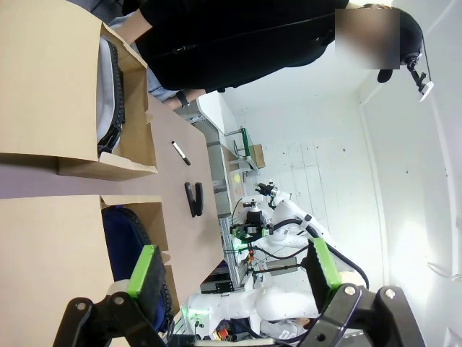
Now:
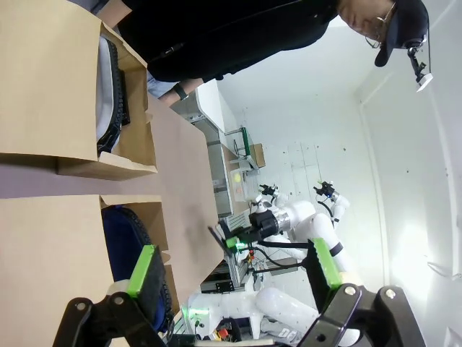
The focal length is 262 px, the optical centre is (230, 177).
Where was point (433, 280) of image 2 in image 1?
[433, 281]
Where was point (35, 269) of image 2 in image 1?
[36, 269]
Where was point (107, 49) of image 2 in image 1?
[108, 50]
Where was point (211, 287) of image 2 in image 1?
[210, 287]
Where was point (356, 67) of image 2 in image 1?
[355, 68]
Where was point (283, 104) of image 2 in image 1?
[283, 105]
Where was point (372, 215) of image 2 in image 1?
[371, 215]
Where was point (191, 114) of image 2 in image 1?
[191, 115]
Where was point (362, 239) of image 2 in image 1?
[361, 240]
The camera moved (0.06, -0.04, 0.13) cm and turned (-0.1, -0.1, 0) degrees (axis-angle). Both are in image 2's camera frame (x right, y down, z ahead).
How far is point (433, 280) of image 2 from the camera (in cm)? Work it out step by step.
Same point in image 1: (433, 281)
Lens distortion: too large to triangulate
Estimated depth ≈ 182.2 cm
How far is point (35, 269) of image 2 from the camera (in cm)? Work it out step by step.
Same point in image 1: (36, 269)
Lens distortion: too large to triangulate
Estimated depth ≈ 20.0 cm
